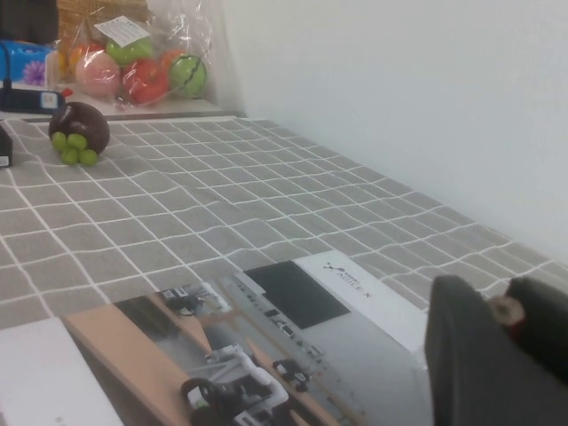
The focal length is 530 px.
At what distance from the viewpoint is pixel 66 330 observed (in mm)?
330

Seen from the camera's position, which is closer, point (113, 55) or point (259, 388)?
point (259, 388)

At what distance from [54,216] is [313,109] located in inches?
20.80

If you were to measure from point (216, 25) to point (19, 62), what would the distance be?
389 millimetres

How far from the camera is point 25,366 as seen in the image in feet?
0.98

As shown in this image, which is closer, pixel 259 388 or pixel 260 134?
pixel 259 388

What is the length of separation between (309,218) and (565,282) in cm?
28.1

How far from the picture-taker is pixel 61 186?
57.6 cm

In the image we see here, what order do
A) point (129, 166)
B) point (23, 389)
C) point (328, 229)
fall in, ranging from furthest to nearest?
point (129, 166), point (328, 229), point (23, 389)

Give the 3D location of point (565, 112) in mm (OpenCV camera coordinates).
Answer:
(320, -118, 599)

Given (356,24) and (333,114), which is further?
(333,114)

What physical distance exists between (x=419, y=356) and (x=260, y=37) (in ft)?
2.54

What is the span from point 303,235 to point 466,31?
0.34 meters

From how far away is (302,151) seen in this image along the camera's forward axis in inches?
33.92

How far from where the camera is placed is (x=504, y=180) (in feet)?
2.19

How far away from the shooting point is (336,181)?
754 millimetres

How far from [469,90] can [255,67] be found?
1.537ft

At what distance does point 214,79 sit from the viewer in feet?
3.70

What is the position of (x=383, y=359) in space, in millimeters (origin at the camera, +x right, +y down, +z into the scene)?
(72, 96, 364)

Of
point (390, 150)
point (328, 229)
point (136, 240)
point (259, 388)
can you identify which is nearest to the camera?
point (259, 388)

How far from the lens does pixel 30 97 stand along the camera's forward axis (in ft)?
2.79

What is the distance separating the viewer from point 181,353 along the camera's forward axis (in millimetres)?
329

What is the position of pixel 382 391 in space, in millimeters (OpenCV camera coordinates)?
(66, 108, 336)
